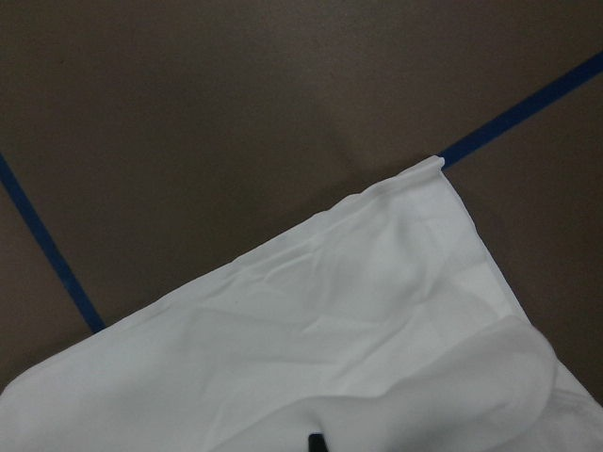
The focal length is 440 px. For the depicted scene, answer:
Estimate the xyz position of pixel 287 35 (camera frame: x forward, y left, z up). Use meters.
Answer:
(0.262, 0.009, 0.114)

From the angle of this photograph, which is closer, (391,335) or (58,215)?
(391,335)

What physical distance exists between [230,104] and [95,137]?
9.0cm

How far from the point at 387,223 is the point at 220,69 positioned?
0.138 meters

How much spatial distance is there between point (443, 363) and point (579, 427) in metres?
0.078

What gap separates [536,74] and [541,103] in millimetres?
16

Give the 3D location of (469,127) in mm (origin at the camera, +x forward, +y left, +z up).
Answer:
(251, -96, 56)

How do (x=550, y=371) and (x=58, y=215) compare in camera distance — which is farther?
(x=58, y=215)

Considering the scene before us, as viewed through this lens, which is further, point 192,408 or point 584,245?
point 192,408

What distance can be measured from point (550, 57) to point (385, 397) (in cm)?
21.1

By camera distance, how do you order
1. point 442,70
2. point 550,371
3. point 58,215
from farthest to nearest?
point 58,215 → point 442,70 → point 550,371

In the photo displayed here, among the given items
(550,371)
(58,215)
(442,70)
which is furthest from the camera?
(58,215)

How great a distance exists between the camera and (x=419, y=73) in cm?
25.4

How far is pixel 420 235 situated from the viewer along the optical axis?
0.809 feet

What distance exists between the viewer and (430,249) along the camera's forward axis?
246 millimetres

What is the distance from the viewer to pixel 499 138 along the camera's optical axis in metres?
0.249

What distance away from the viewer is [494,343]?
239mm

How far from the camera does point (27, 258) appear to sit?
11.23 inches

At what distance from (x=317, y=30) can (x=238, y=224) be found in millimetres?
126

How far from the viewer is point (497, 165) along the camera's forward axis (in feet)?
0.819

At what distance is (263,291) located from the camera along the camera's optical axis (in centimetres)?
25.9

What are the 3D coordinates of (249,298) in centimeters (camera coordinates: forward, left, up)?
(26.0, 3.2, -4.4)

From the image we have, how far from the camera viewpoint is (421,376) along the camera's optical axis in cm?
24.0
